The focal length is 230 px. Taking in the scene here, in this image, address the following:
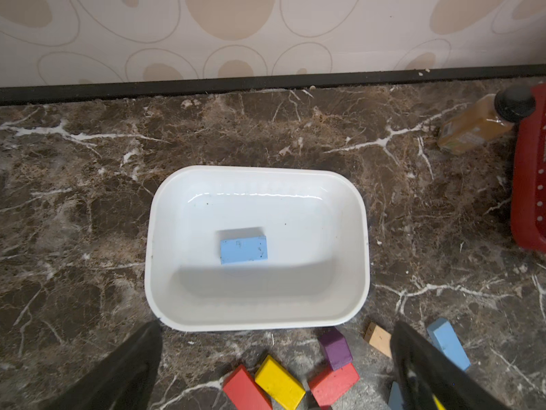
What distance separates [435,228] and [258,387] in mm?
329

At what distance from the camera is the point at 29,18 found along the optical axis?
258mm

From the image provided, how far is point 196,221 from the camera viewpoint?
31.2 centimetres

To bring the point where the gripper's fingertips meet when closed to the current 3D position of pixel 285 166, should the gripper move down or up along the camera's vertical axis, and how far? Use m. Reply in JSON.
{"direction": "up", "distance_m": 0.104}

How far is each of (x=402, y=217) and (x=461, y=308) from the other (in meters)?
0.150

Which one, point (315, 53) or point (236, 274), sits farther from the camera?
point (315, 53)

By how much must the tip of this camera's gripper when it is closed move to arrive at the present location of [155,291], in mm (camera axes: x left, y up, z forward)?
(124, -34, 146)

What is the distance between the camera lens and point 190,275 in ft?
0.985

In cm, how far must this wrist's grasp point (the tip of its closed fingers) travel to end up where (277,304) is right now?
21.1

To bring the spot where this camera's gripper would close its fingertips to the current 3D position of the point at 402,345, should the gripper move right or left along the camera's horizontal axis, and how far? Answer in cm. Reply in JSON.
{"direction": "right", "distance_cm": 4.8}

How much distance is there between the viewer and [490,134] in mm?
311

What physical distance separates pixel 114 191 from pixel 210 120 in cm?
15.8

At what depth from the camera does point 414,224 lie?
34.8cm

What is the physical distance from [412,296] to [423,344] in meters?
0.303

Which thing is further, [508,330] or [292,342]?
[508,330]

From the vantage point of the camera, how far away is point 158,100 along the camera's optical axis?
0.336 meters

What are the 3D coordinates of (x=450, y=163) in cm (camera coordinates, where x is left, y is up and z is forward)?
(-29.4, 6.4, 37.3)

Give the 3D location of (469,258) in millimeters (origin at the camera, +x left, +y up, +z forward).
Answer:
(-305, -78, 349)

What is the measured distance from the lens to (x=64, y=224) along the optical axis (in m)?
0.296

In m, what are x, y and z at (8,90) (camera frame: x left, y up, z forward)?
(0.377, 0.154, 0.332)

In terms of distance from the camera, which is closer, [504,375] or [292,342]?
[292,342]

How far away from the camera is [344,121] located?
1.194 feet

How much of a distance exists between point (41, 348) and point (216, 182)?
10.70 inches

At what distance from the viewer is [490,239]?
0.358 m

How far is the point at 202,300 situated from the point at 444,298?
346mm
